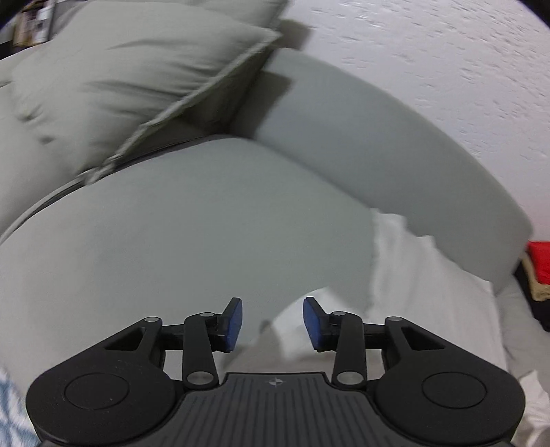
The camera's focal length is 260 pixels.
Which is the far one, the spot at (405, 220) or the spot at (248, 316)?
the spot at (405, 220)

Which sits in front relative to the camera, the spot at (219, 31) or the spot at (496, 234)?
the spot at (219, 31)

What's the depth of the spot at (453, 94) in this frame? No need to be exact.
47 cm

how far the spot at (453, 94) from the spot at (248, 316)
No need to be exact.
71 cm

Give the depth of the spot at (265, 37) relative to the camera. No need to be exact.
38 cm

